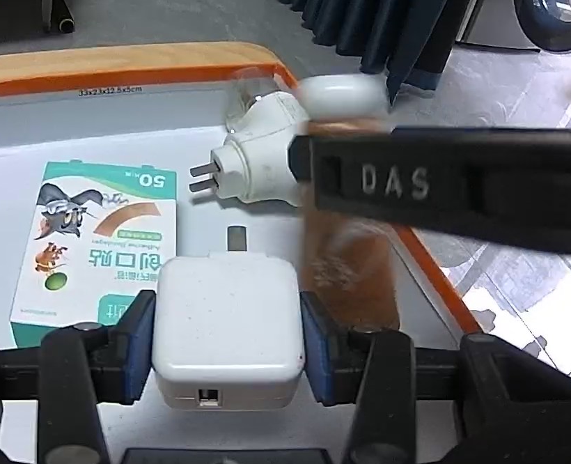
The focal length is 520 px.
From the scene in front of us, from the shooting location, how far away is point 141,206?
24.7cm

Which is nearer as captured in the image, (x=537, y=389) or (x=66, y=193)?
(x=537, y=389)

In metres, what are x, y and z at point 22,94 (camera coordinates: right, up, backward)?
(-0.156, 0.081, -0.274)

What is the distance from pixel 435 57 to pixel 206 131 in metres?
1.009

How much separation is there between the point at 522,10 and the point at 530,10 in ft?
0.096

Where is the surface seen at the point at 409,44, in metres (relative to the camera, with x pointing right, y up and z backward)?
(0.295, 0.428, -1.129)

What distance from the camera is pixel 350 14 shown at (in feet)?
4.171

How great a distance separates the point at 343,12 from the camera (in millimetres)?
1307

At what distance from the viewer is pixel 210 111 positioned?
345mm

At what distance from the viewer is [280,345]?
0.132 metres

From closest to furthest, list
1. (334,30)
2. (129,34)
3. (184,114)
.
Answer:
(184,114), (129,34), (334,30)

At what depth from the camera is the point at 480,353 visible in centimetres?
9.6

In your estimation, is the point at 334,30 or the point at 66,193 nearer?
the point at 66,193

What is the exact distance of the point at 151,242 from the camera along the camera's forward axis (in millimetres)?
235

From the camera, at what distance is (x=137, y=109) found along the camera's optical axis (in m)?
0.318

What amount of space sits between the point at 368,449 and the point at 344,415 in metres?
0.182

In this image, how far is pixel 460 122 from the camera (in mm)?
1277

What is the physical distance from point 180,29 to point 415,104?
638 millimetres

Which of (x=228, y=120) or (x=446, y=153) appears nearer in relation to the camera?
(x=446, y=153)

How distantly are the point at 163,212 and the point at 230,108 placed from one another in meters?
0.127

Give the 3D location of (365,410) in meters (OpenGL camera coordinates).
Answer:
(0.013, -0.028, -0.078)

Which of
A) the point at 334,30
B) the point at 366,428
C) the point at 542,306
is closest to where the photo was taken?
the point at 366,428

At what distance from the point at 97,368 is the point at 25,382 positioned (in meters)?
0.016
